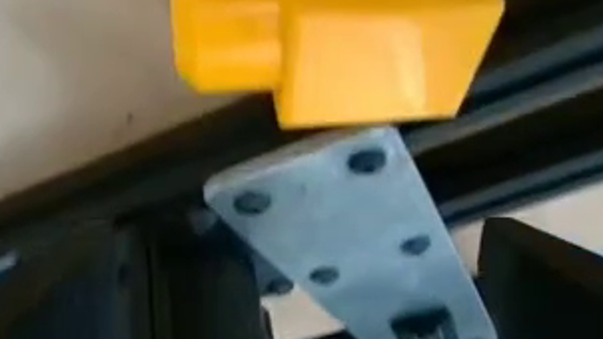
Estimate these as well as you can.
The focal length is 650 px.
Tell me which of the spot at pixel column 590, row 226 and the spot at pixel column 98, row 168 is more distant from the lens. The spot at pixel column 590, row 226 is further.
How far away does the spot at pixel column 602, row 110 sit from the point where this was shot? Somewhere near 18.6 centimeters.
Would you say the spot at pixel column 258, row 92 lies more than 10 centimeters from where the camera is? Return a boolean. True
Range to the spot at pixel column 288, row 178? The camera is 16.0 centimeters from the spot at pixel column 288, row 178.
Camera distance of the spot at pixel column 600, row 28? The depth is 14.2 centimeters.
